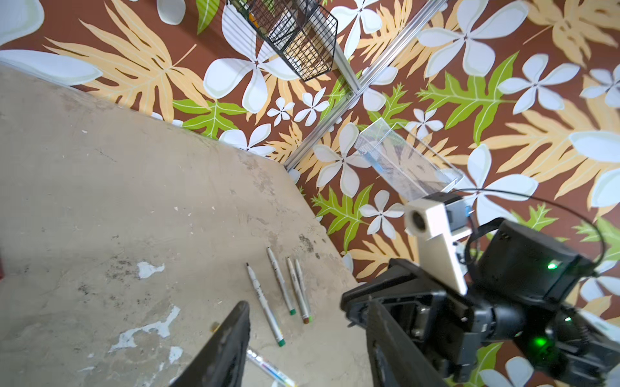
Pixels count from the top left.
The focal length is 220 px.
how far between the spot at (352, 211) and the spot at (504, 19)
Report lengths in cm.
Just about 67.1 cm.
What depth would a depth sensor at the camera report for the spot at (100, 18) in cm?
The depth is 34.8 cm.
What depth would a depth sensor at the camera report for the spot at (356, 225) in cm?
Approximately 76.6 cm.
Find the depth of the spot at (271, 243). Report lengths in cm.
Looks like 48.3 cm.
